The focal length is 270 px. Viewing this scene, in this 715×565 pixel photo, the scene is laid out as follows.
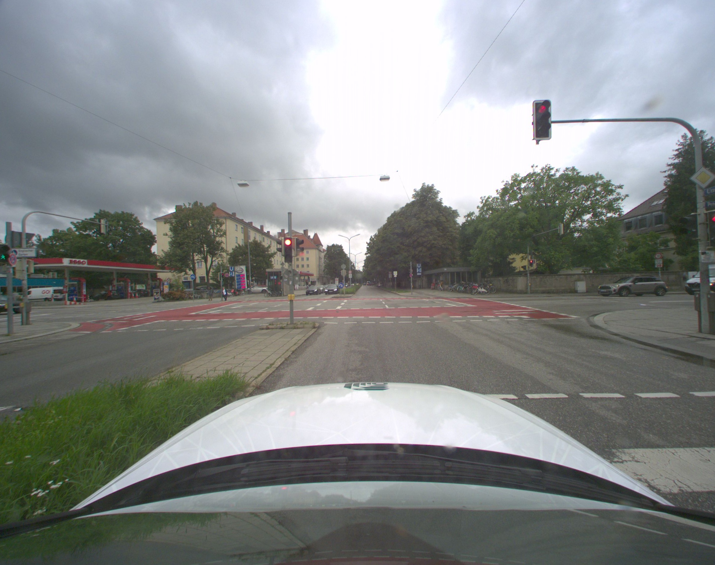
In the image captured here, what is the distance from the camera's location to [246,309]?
1811 centimetres

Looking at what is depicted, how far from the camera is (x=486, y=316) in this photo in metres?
11.2

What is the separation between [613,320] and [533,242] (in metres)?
20.0

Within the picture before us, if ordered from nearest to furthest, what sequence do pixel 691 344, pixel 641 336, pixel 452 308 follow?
pixel 691 344, pixel 641 336, pixel 452 308

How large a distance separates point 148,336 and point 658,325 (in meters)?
16.1

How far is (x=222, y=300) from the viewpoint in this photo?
97.5 feet

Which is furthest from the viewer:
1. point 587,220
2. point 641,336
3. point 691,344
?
point 587,220

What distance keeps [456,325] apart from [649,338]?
183 inches

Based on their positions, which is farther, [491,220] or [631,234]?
[631,234]

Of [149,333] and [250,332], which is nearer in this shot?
[250,332]

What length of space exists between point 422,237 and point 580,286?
78.3 feet

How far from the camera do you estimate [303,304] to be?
20020 millimetres

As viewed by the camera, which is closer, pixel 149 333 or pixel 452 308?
pixel 149 333

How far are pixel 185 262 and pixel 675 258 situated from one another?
208 feet

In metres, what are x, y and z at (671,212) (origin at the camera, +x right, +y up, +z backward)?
(36.81, 8.09, -31.86)

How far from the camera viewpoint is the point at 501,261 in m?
31.0

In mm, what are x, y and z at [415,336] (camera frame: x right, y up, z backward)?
(1445, -1520, -7381)

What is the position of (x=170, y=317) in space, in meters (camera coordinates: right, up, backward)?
(-10.57, -1.99, -14.69)

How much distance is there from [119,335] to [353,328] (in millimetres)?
8312

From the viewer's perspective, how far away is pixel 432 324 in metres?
9.50

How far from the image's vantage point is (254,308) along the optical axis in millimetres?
18286

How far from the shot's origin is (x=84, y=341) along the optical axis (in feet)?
28.5

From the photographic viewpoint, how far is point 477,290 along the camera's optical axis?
2705 centimetres
